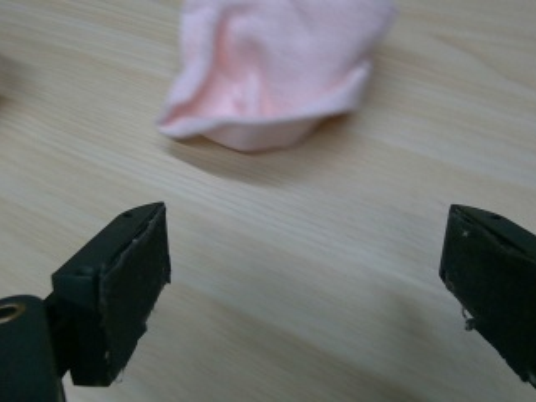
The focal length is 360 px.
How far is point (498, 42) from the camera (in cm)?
16.7
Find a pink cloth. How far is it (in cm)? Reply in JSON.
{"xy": [277, 62], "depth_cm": 13.7}
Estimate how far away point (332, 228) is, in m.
0.129
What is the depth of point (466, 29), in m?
0.173
